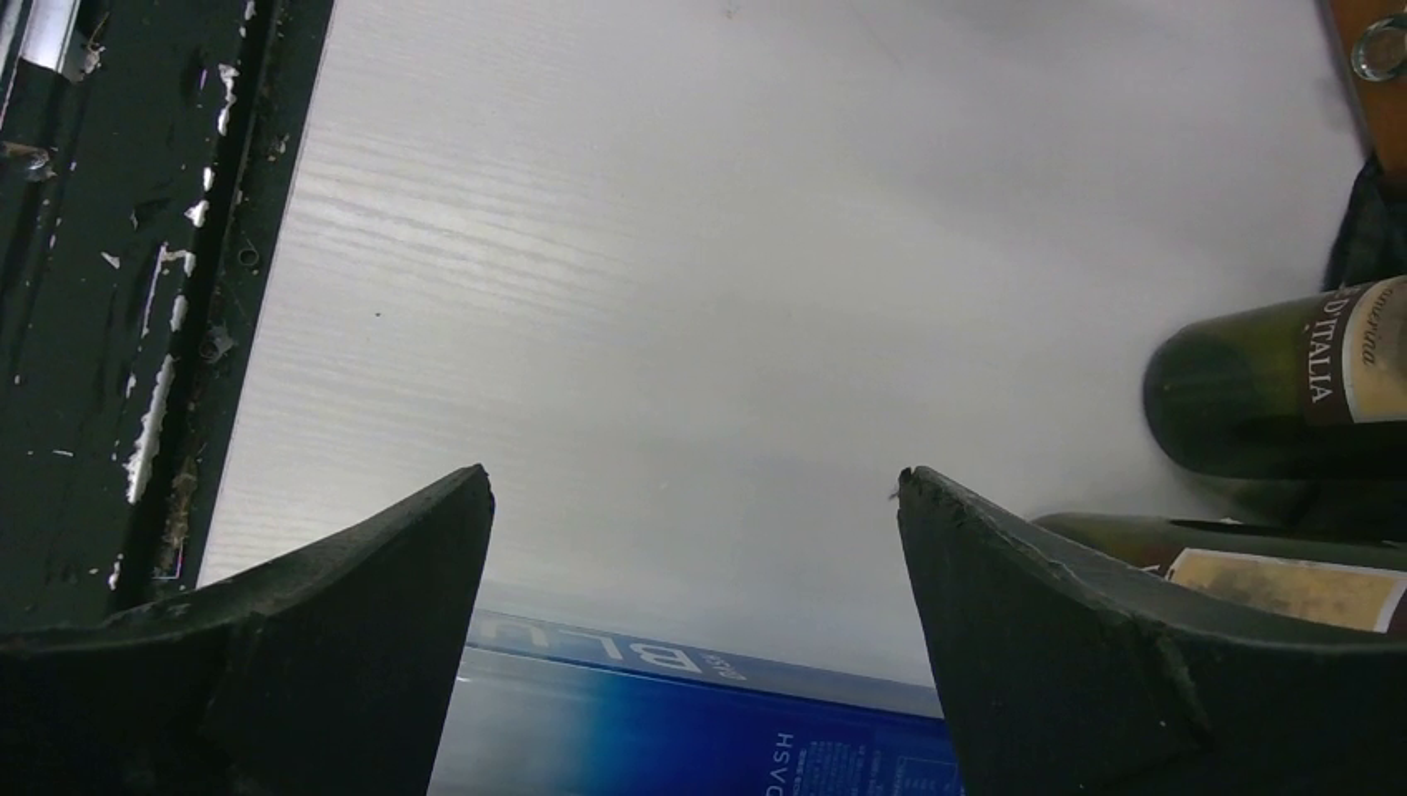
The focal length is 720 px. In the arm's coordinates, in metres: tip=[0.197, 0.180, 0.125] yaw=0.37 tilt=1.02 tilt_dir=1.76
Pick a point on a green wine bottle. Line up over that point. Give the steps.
Green wine bottle: at (1276, 380)
Where the gripper would land: (602, 480)
Offset right in the image ~ 0.248 m
Offset up in the image ~ 0.039 m
Image right, in the arm's axes = (cos(yaw), sin(yaw)) = (cos(0.37), sin(0.37)) = (0.932, 0.362)
Image up, in the arm's axes = (-sin(yaw), cos(yaw)) = (-0.362, 0.932)
Move = offset right * image right + offset up * image up = 0.248 * (0.932, 0.362) + 0.039 * (-0.362, 0.932) = (0.217, 0.126) m
Goal = tip + move = (0.197, 0.180) + (0.217, 0.126) = (0.414, 0.306) m
Distance to move = sqrt(0.217**2 + 0.126**2) = 0.251 m
Already lined up (within 0.02 m)? 0.251 >= 0.02, so no
